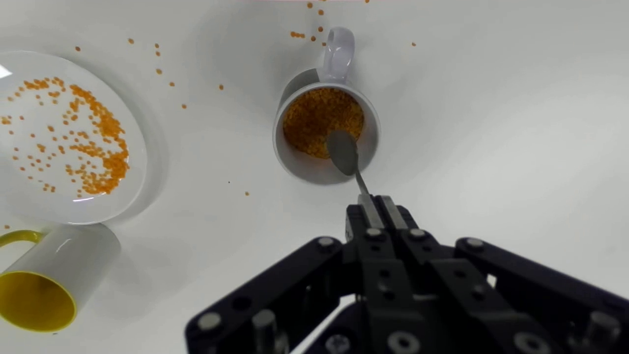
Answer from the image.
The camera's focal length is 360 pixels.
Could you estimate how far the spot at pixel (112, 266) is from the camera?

about 0.449 m

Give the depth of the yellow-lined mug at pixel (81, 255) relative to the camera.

about 0.384 m

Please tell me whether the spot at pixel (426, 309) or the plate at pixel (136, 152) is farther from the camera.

the plate at pixel (136, 152)

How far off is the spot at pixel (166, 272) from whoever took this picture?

about 0.457 m

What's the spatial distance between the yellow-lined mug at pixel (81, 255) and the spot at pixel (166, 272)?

about 0.102 m

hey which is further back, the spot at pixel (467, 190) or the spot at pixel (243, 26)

the spot at pixel (467, 190)

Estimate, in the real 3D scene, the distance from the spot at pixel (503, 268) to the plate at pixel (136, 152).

about 0.368 m

